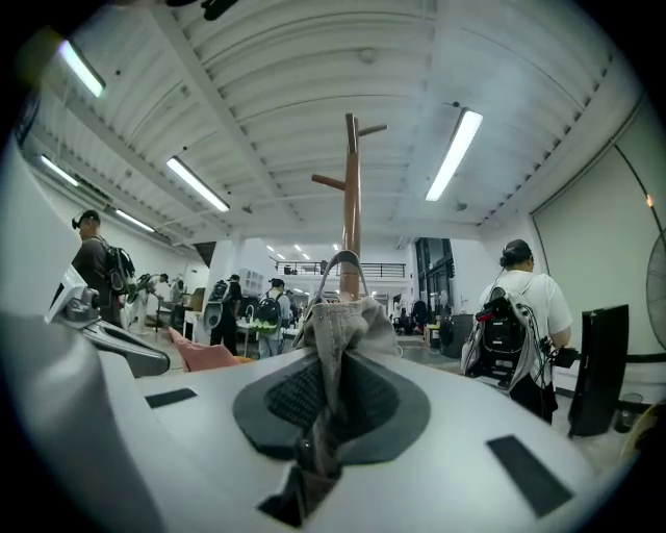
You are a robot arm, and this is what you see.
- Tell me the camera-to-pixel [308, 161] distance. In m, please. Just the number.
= 2.0
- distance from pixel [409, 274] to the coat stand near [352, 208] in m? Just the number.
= 6.4
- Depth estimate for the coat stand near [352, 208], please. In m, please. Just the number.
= 0.3
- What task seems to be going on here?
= Handling a fabric bag by a wooden stand
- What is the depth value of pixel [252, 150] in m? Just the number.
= 1.7
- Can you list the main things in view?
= A wooden stand with pegs, a light fabric bag with a handle, a white surface with dark patches, several people wearing backpacks, a pinkish seat, a tall black panel, a fan and ceiling lights.
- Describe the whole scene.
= A wide, rounded view shows a large bright indoor space with a white beamed ceiling and long strip lights. In the foreground a light fabric bag sits over a dark patch on a white surface, with a wooden post with pegs rising behind it. Several people wearing backpacks stand around the room, including one in a white top on the right.
